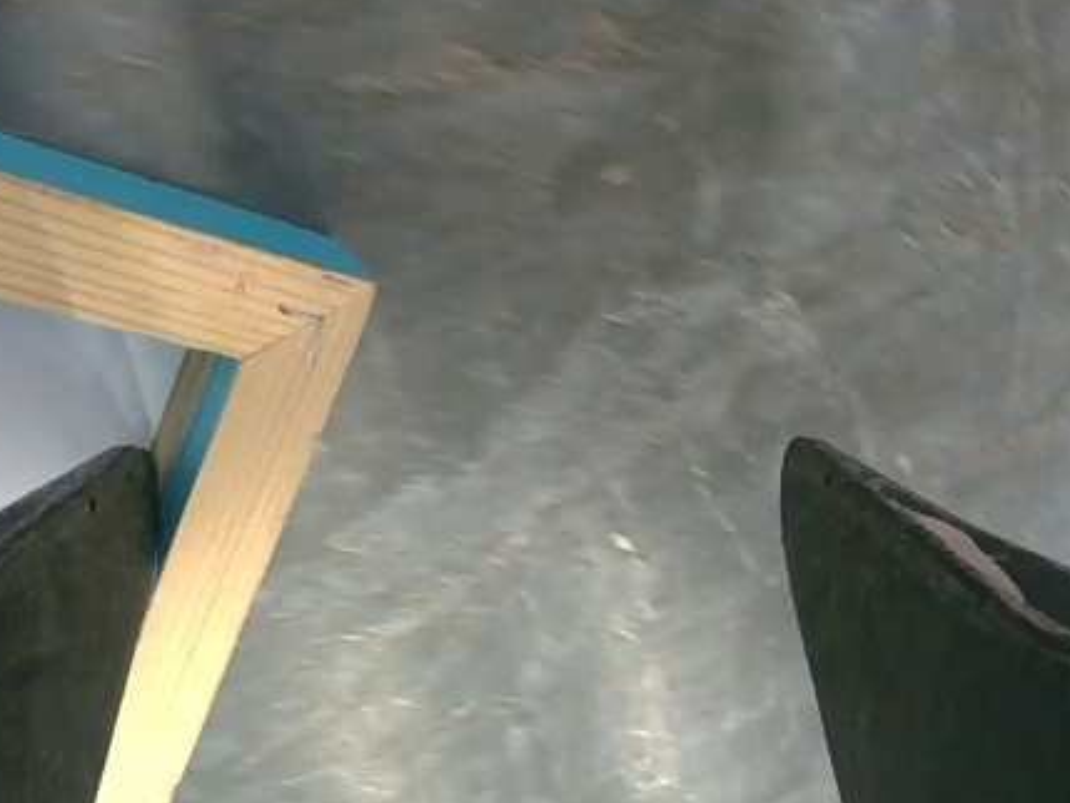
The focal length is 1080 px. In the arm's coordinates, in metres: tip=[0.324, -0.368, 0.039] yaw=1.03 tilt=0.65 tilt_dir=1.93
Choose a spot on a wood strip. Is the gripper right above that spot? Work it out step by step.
Wood strip: at (288, 380)
Going straight down, the gripper lands at: (389, 391)
Gap right in the picture ≈ -0.020 m
Gap up in the picture ≈ 0.012 m
Picture right, in the arm's axes = (cos(yaw), sin(yaw)) = (cos(1.03), sin(1.03)) = (0.515, 0.857)
Picture up, in the arm's axes = (-sin(yaw), cos(yaw)) = (-0.857, 0.515)
Move = gap right × picture right + gap up × picture up = -0.020 × (0.515, 0.857) + 0.012 × (-0.857, 0.515) = (-0.021, -0.011) m
New position = tip + move = (0.324, -0.368) + (-0.021, -0.011) = (0.303, -0.379) m
Distance to move = √((-0.021)² + (-0.011)²) = 0.024 m
Lined up (within 0.02 m)? 0.024 ≥ 0.02, so no
